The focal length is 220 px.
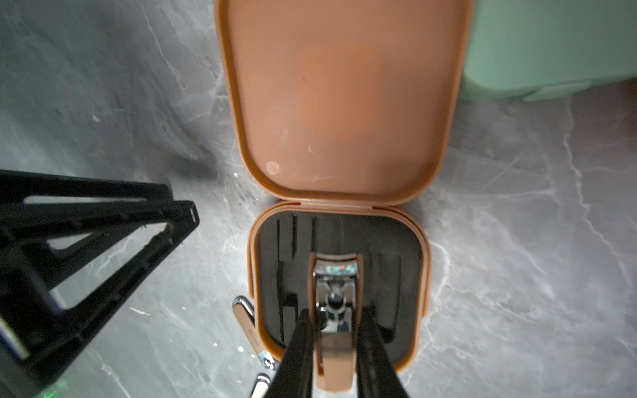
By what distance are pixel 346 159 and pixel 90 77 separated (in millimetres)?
183

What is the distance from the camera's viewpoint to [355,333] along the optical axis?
81 mm

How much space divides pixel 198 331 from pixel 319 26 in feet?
0.710

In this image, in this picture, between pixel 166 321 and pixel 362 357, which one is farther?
pixel 166 321

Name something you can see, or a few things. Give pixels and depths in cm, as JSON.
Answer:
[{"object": "mint green case", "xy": [551, 45], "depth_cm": 9.3}, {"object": "brown case", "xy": [426, 275], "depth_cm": 12.7}, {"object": "brown-handled nail clipper", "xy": [336, 275], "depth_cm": 8.2}]

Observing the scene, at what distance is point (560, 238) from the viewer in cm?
13.3

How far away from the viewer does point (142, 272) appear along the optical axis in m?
0.111

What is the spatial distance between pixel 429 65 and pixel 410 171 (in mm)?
46

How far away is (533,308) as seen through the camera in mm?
143

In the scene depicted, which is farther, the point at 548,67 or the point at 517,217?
the point at 517,217

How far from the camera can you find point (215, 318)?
0.176 metres

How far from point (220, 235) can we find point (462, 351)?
0.608 feet

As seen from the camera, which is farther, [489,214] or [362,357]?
[489,214]

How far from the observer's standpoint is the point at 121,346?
195mm

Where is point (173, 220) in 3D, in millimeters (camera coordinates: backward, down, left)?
(-124, 13, 83)

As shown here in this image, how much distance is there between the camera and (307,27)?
104mm

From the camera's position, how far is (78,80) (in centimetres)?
15.3

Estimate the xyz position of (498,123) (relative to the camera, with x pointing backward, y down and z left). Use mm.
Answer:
(-125, -38, -98)
